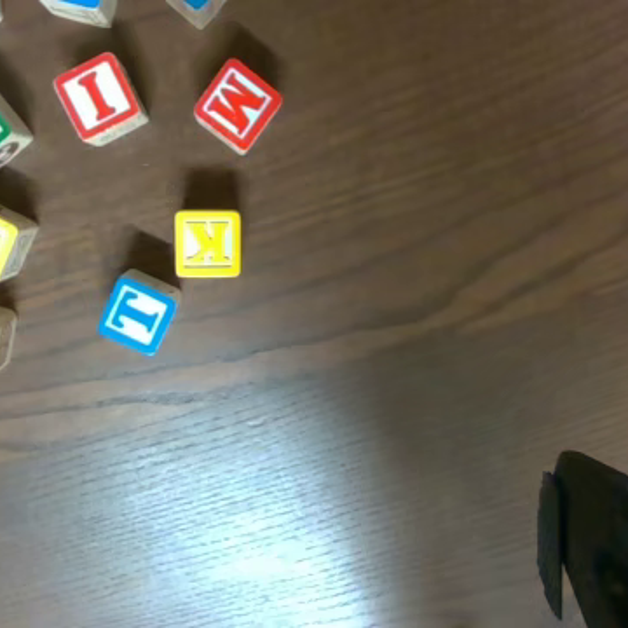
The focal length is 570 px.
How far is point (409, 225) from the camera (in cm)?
29.4
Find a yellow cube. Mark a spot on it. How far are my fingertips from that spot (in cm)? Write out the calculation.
Where the fingertips would meet: pixel (242, 518), depth ≈ 9.5 cm
Yellow cube: pixel (208, 229), depth ≈ 26.2 cm
Ahead = object depth - fingertip depth = 26.2 - 9.5 = 16.7 cm
Right of the fingertips ≈ -1.6 cm
Down from the fingertips ≈ -7.3 cm
Total distance = √(ahead² + right² + down²) = √(16.7² + (-1.6)² + (-7.3)²) = 18.3 cm
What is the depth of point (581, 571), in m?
0.09
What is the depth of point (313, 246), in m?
0.29
